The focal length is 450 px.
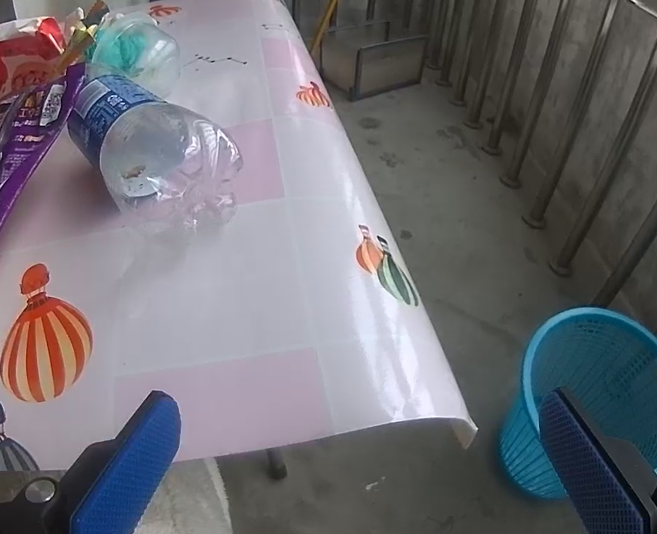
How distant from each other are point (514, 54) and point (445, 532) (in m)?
1.015

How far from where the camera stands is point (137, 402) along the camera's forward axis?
7.26 inches

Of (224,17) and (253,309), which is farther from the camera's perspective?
(224,17)

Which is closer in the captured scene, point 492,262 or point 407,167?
point 492,262

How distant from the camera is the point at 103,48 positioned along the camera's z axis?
0.317 meters

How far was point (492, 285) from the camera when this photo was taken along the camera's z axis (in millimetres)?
827

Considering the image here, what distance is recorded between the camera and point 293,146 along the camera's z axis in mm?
312

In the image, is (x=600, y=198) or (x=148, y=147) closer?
(x=148, y=147)

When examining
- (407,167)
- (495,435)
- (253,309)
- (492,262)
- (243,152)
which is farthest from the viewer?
(407,167)

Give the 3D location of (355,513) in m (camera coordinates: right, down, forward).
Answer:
(0.033, 0.345, 0.558)

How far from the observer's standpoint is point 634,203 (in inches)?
28.52

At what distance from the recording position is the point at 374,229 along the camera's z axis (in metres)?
0.268

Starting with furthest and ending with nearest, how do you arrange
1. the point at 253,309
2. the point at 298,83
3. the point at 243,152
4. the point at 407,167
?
the point at 407,167, the point at 298,83, the point at 243,152, the point at 253,309

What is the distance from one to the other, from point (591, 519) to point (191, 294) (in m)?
0.202

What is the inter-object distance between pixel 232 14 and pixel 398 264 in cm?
49.8

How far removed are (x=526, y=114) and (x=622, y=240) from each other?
383 millimetres

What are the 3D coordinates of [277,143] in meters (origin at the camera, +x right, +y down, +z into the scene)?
(-0.037, -0.089, 0.315)

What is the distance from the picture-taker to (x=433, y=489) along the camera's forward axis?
1.896ft

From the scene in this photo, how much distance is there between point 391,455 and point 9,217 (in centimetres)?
57.3

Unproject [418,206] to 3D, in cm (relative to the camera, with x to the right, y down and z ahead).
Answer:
(19.9, -13.6, 97.5)

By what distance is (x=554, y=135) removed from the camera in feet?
2.949

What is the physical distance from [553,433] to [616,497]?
0.032 m

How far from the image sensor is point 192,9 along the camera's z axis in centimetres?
59.0
